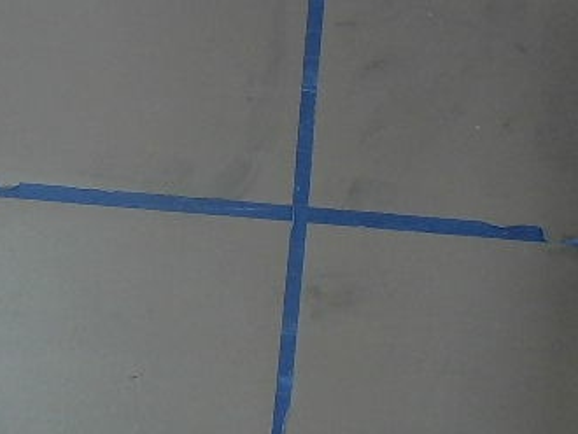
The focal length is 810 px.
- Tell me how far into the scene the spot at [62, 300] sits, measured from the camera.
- around 49.3 centimetres
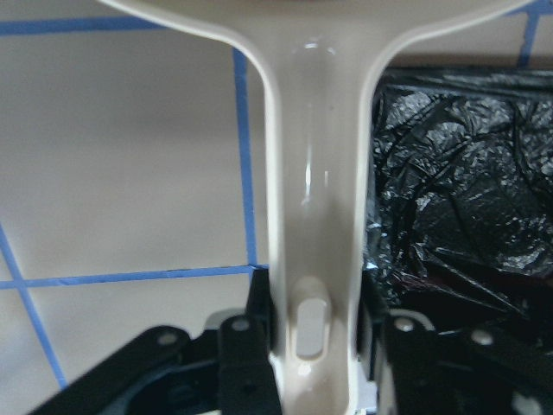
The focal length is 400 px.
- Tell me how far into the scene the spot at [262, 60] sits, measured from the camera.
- around 13.3 centimetres
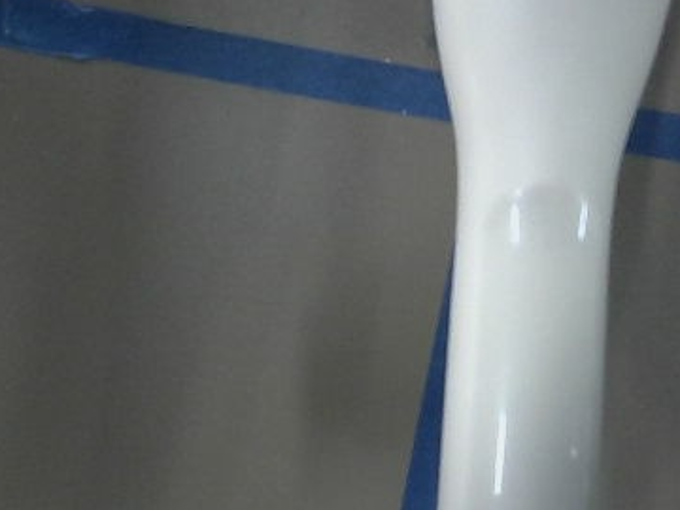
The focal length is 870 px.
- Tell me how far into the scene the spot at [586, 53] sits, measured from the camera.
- around 13.0 centimetres
